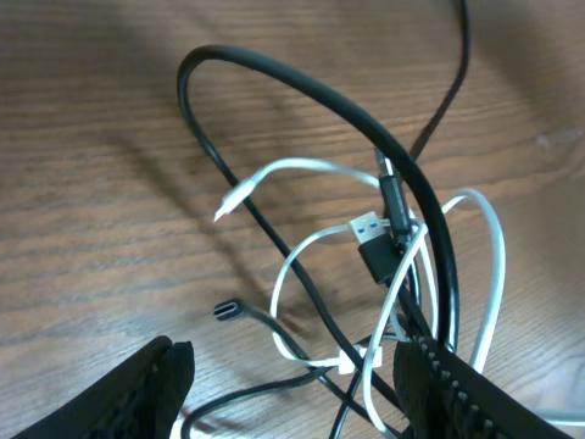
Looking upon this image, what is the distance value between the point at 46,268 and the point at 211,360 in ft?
0.320

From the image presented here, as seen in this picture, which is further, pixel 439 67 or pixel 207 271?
pixel 439 67

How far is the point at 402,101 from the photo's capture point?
0.302 meters

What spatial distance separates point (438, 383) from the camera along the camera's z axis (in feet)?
0.250

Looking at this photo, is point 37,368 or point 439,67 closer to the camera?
point 37,368

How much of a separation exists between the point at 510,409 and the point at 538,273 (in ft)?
1.190

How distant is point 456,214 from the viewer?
12.69 inches

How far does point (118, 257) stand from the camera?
0.671 ft

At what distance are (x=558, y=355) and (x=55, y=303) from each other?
0.428 m

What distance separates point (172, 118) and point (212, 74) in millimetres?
37

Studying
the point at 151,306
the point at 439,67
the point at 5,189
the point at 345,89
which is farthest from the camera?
the point at 439,67

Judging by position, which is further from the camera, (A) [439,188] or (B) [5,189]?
(A) [439,188]

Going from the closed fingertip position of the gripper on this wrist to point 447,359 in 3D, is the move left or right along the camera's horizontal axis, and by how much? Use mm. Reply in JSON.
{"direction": "right", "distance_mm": 33}

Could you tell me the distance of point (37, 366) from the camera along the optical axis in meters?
0.186

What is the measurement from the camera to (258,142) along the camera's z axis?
0.803 ft

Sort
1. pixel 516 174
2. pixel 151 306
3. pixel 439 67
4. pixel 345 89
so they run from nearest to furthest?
1. pixel 151 306
2. pixel 345 89
3. pixel 439 67
4. pixel 516 174

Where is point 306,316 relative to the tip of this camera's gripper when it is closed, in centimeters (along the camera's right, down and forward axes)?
(0.9, 2.8, 15.8)

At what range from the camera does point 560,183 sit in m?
0.394

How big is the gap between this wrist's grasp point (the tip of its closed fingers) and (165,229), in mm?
142

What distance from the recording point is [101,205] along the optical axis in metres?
0.202

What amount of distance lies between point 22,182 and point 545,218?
1.379 feet

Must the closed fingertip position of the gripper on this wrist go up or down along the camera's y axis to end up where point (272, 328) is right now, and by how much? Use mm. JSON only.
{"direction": "down", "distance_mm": 32}

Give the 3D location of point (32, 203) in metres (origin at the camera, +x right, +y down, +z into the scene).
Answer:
(-0.124, -0.008, 0.188)

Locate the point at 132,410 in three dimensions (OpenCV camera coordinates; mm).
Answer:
(-28, 33, 68)

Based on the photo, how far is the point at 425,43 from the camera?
31.6 cm

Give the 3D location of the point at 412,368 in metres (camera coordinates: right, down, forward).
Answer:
(0.027, 0.034, 0.090)

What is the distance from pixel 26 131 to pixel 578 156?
0.486m
